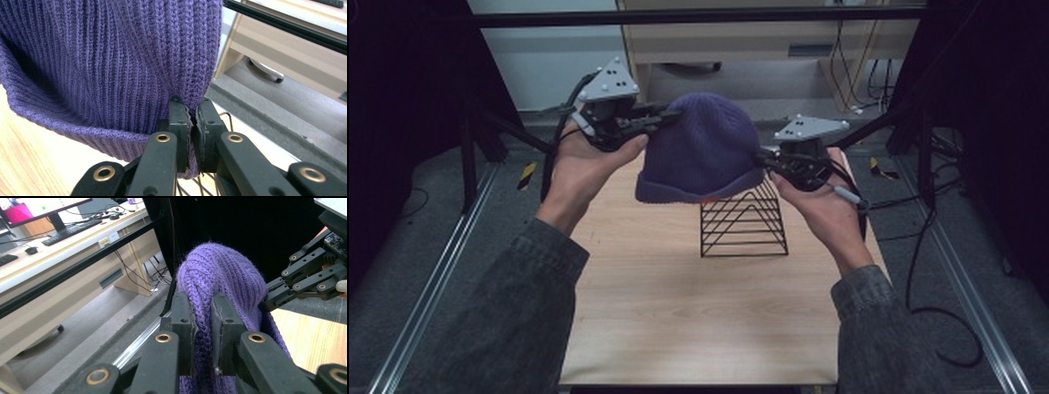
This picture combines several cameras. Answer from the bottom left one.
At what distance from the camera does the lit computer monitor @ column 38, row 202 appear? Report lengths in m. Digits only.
1.34
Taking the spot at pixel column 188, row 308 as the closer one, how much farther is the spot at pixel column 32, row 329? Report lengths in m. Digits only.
1.11
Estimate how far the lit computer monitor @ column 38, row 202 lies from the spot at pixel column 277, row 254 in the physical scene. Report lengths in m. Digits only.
1.63
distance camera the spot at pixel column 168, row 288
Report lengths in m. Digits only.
1.90
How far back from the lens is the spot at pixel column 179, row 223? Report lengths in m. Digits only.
1.39
